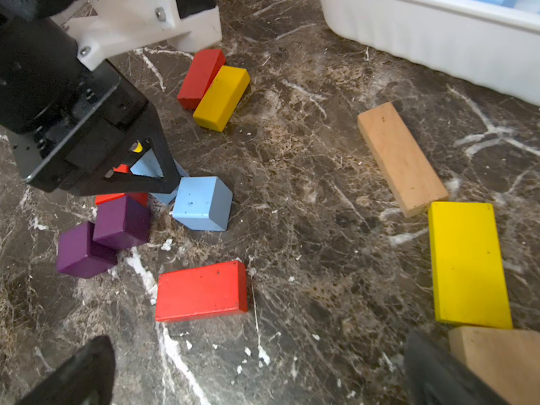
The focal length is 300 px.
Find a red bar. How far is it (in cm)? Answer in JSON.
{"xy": [202, 291], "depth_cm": 19.4}
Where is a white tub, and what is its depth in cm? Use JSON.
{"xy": [432, 32], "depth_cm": 19.3}
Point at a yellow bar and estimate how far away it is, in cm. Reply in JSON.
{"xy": [468, 263], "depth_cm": 15.5}
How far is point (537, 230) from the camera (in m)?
0.164
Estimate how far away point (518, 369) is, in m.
0.121
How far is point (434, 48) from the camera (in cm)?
20.3
